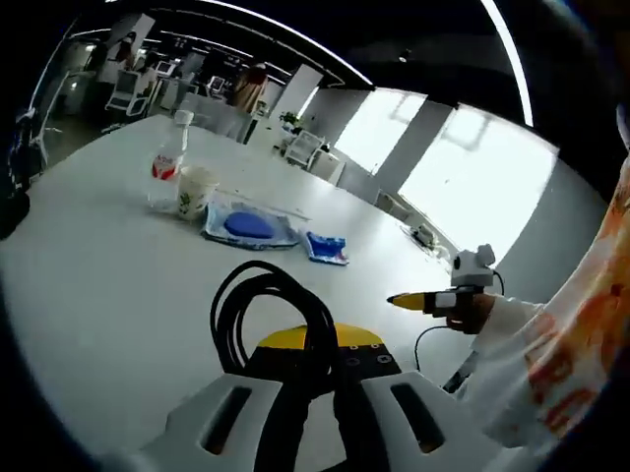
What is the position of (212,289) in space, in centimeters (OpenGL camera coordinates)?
(-15.0, -7.7, -25.2)

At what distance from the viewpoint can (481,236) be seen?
184.0 cm

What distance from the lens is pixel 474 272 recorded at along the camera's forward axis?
0.863 ft

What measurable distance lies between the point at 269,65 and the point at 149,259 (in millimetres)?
6312

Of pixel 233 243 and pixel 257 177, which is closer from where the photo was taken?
pixel 233 243

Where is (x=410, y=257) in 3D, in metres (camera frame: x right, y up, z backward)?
(0.458, -0.118, -0.987)

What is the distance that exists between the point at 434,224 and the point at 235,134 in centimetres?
236.8

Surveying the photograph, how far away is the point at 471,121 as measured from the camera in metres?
2.048

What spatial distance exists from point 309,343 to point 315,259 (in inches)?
14.55

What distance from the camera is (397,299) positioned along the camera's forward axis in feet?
0.923

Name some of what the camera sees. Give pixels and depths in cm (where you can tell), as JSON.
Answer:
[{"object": "coiled black cable", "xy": [258, 297]}, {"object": "white table", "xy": [89, 285]}, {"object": "blue-pink packet", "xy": [325, 246], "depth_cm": 50.7}, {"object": "blue pouch", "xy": [246, 225], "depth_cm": 40.0}, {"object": "orange-printed sleeve", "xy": [551, 374]}, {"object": "water bottle", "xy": [165, 165]}]

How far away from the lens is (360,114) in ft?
13.227

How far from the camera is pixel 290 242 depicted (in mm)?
447

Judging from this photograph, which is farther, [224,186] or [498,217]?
[498,217]

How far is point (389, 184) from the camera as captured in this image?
303.0cm

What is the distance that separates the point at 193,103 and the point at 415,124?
3.205m

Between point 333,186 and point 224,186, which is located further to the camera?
point 333,186

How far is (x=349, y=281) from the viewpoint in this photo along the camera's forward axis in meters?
0.477
